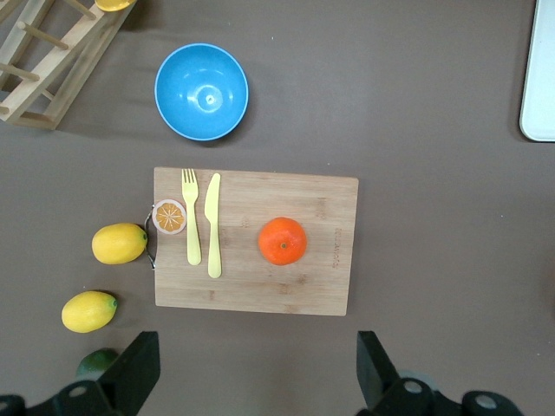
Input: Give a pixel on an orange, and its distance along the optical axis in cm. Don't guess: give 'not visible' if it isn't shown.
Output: (283,240), 49.5 cm
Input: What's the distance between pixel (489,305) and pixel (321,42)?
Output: 53.3 cm.
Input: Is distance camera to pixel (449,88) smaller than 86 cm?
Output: Yes.
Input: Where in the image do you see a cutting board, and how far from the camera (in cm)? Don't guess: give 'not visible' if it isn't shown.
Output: (256,240), 55.6 cm
